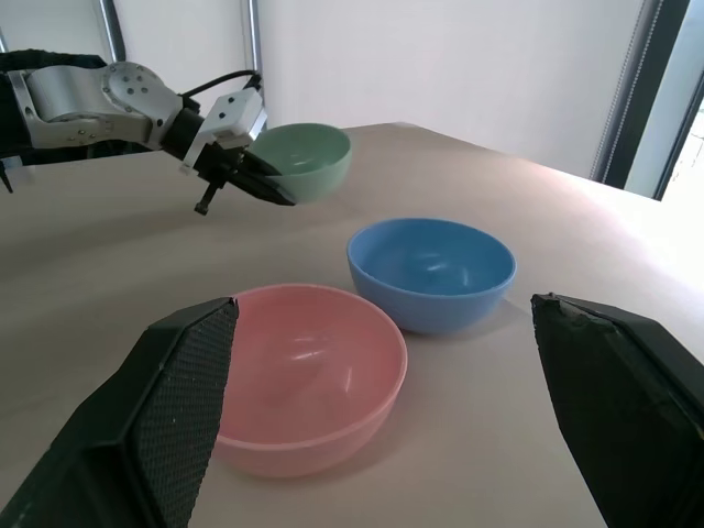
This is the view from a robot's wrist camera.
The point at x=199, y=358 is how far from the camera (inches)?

Approx. 3.1 inches.

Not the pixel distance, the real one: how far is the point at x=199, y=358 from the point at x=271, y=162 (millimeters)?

Approx. 438 millimeters.

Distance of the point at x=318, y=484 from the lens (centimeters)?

Approx. 22.3 centimeters.

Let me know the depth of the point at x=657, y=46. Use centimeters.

Approx. 77.6 centimeters.

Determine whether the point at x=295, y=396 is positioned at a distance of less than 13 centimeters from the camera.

No.

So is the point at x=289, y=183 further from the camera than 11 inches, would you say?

Yes.

